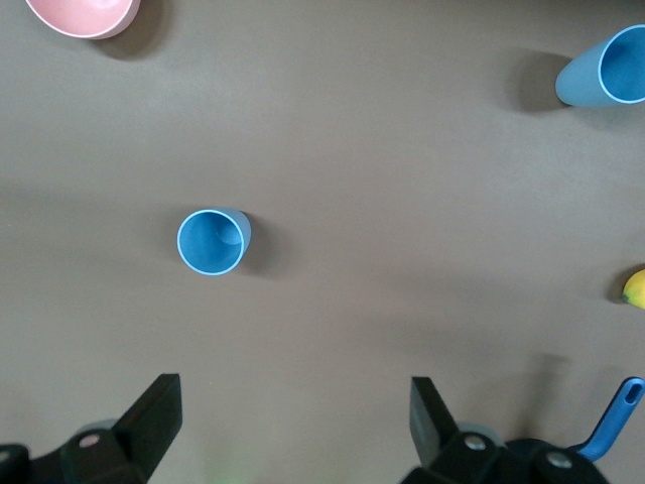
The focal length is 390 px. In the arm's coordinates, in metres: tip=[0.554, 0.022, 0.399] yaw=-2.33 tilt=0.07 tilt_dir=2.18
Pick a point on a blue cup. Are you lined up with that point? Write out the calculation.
Blue cup: pixel (214, 236)
Spot straight below the gripper: (318, 234)
Error right in the image ≈ -0.144 m
Error up in the image ≈ 0.003 m
Image right, in the arm's axes = (cos(yaw), sin(yaw)) = (cos(-2.33), sin(-2.33)) = (-0.688, -0.725)
Image up, in the arm's axes = (-sin(yaw), cos(yaw)) = (0.725, -0.688)
Move = error right × image right + error up × image up = -0.144 × (-0.688, -0.725) + 0.003 × (0.725, -0.688) = (0.101, 0.102) m
Target = tip + move = (0.554, 0.022) + (0.101, 0.102) = (0.655, 0.124) m
Length of the move = √(0.101² + 0.102²) = 0.144 m
Lined up (within 0.02 m)? 0.144 ≥ 0.02, so no
